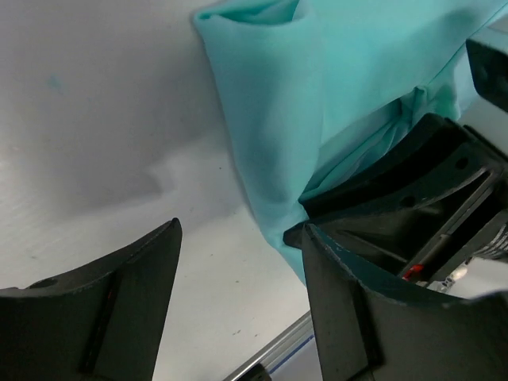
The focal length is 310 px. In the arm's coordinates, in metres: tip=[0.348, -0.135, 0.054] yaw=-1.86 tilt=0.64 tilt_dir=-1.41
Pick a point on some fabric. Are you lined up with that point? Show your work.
Fabric: at (330, 102)
Where the gripper would land if lowered vertically: (200, 185)
Offset right in the picture ≈ 0.089 m
Offset up in the picture ≈ 0.034 m
Picture right, in the arm's axes = (cos(yaw), sin(yaw)) = (cos(-1.86), sin(-1.86)) = (-0.285, -0.958)
Picture up, in the arm's axes = (-sin(yaw), cos(yaw)) = (0.958, -0.285)
Move = offset right * picture right + offset up * picture up = 0.089 * (-0.285, -0.958) + 0.034 * (0.958, -0.285) = (0.007, -0.095) m
Goal = tip + move = (0.348, -0.135) + (0.007, -0.095) = (0.355, -0.230) m
Length of the move = sqrt(0.007^2 + (-0.095)^2) = 0.095 m
Lined up (within 0.02 m)? 0.095 >= 0.02, so no
